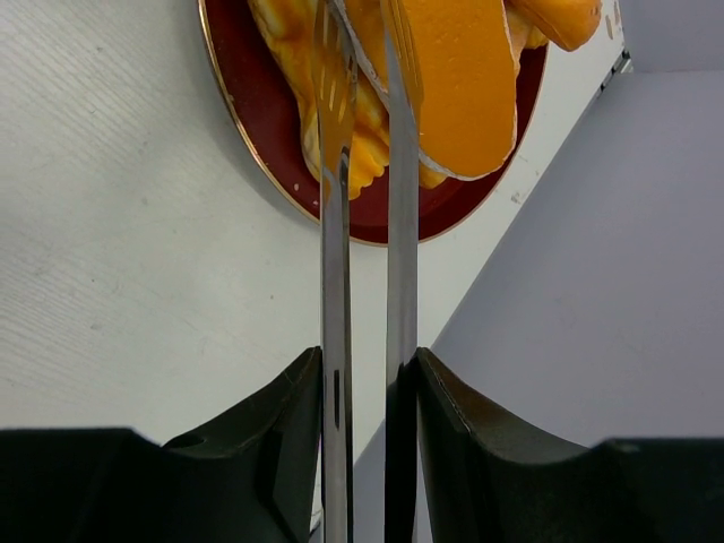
| depth at the point at 371,498 | 42.7 cm. |
| camera-nearest of the point at 611,205 and the point at 45,163 | The point at 45,163. |
| foreground pick, the point at 231,389 vs the point at 63,157 | The point at 63,157. |
